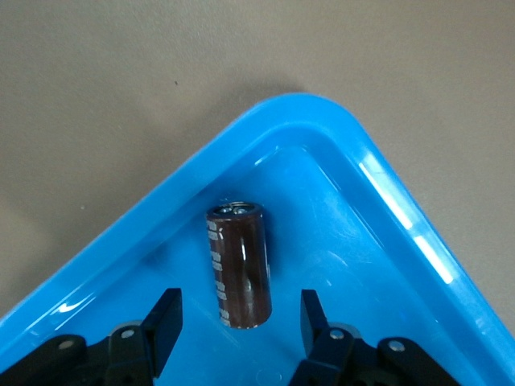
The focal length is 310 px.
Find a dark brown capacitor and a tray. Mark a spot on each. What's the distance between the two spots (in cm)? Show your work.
Dark brown capacitor: at (238, 266), depth ≈ 15.2 cm
Tray: at (297, 108), depth ≈ 13.2 cm
Gap across the image ≈ 7.6 cm
Depth gap = 15.2 - 13.2 = 2.0 cm
Distance = √(gap across the image² + depth gap²) = √(7.6² + 2.0²) = 7.9 cm
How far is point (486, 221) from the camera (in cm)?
17.7
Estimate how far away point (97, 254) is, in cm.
14.9
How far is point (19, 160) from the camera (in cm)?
17.3
